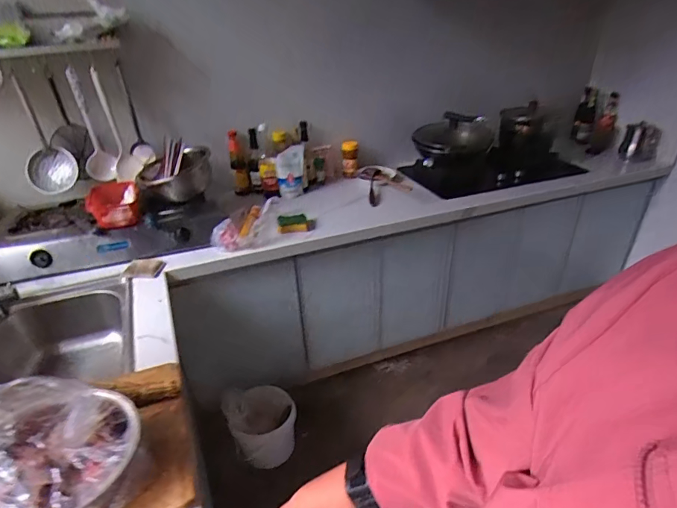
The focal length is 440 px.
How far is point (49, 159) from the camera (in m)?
1.45
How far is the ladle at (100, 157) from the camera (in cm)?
150.4
